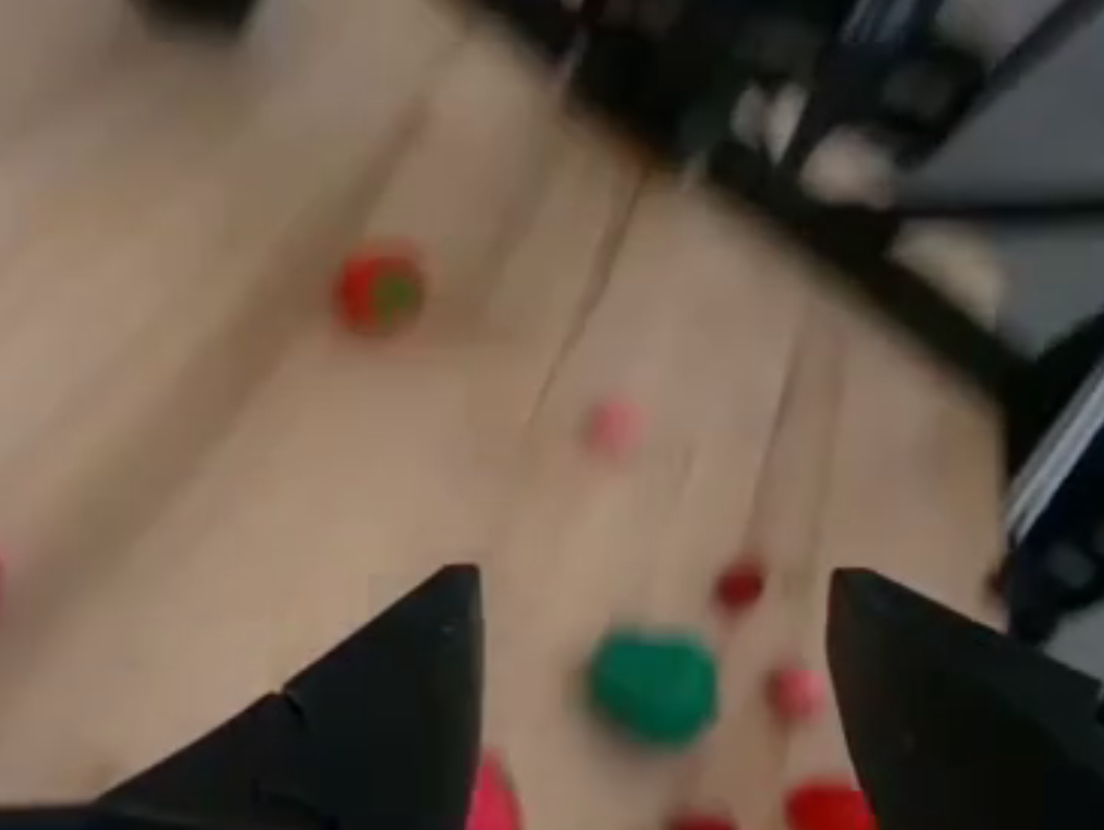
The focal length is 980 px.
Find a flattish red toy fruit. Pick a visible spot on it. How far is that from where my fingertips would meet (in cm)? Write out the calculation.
Where the fingertips would meet: at (659, 621), depth ≈ 11.0 cm
Flattish red toy fruit: at (384, 285), depth ≈ 45.5 cm
Ahead = object depth - fingertip depth = 45.5 - 11.0 = 34.5 cm
Right of the fingertips ≈ -9.6 cm
Down from the fingertips ≈ -9.6 cm
Distance = √(ahead² + right² + down²) = √(34.5² + (-9.6)² + (-9.6)²) = 37.1 cm
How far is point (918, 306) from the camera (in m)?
0.75
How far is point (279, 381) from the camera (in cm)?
42.5
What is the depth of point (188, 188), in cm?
45.3
